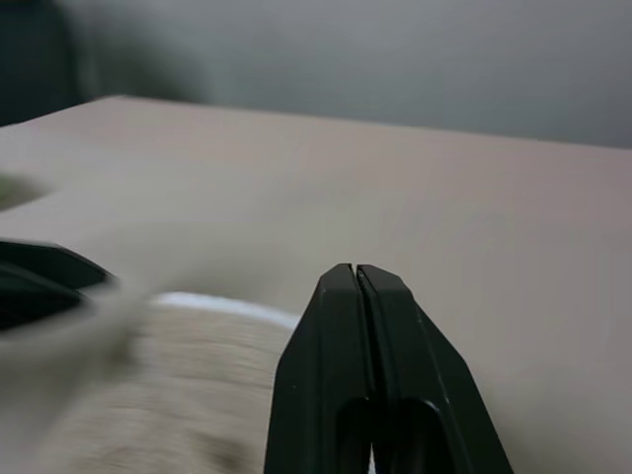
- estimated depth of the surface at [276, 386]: 63mm
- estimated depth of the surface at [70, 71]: 857mm
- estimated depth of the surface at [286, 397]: 60mm
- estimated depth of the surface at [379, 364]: 62mm
